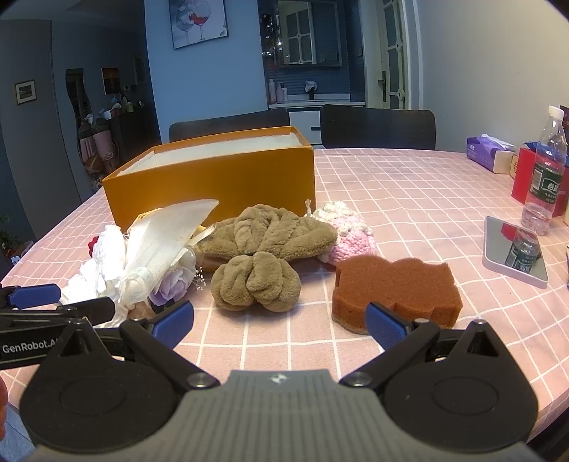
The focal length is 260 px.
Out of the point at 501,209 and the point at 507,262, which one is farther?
the point at 501,209

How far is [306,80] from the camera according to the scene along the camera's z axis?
7.206ft

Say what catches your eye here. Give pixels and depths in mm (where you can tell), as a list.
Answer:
- phone-like mirror slab [515, 248]
- water bottle [546, 174]
- open orange box [213, 185]: 330 mm
- brown sponge [395, 284]: 215 mm
- white gauze wrap [166, 234]: 243 mm

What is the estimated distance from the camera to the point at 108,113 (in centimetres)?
230.2

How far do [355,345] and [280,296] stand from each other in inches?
3.01

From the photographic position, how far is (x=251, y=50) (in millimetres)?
1593

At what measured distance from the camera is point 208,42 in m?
1.53

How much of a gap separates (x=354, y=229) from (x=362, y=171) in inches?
11.53

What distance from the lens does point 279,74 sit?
84.93 inches

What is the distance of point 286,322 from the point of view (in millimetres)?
229

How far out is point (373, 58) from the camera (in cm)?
159.1

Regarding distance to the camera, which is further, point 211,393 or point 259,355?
point 259,355

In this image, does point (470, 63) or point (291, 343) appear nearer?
point (291, 343)

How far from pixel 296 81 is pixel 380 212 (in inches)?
91.86

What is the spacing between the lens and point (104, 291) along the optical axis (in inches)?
8.29

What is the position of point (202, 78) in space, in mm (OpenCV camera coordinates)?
(-601, -1221, 1685)

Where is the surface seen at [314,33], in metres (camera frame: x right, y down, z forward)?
(0.301, -1.924, 1.932)

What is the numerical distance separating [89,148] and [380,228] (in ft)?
10.11
